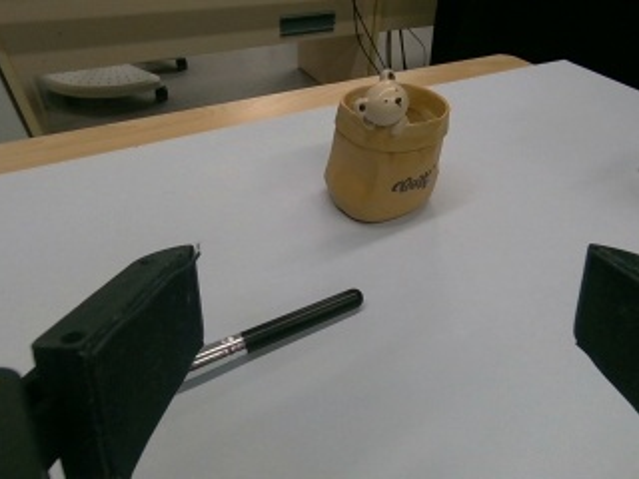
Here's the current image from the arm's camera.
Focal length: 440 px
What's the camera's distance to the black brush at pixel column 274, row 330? 0.233 metres.
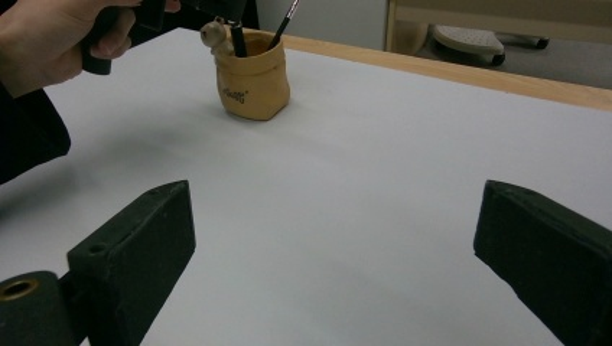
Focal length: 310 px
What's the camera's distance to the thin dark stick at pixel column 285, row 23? 0.336 metres.
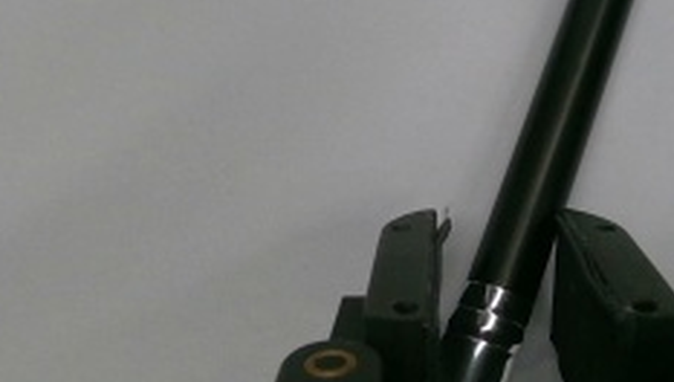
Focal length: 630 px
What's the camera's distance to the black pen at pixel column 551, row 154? 0.093 metres.
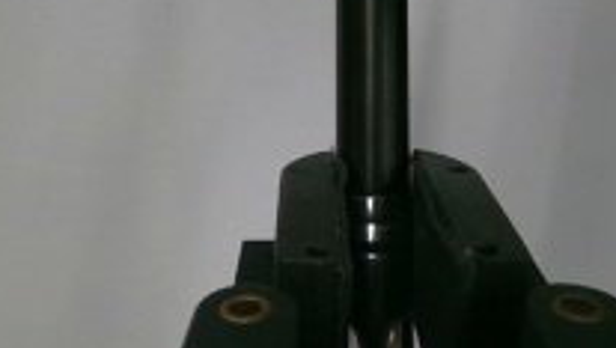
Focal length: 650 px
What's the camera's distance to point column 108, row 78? 0.210 metres.
